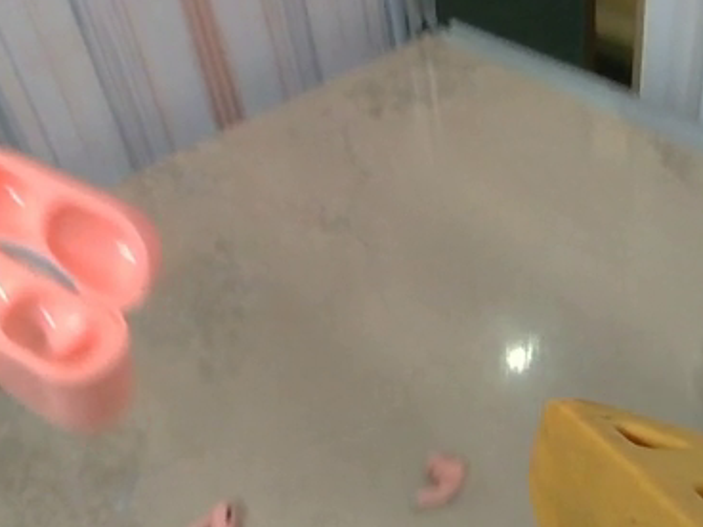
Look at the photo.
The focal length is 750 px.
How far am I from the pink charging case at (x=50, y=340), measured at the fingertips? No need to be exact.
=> The pink charging case at (x=50, y=340) is 3 in away.
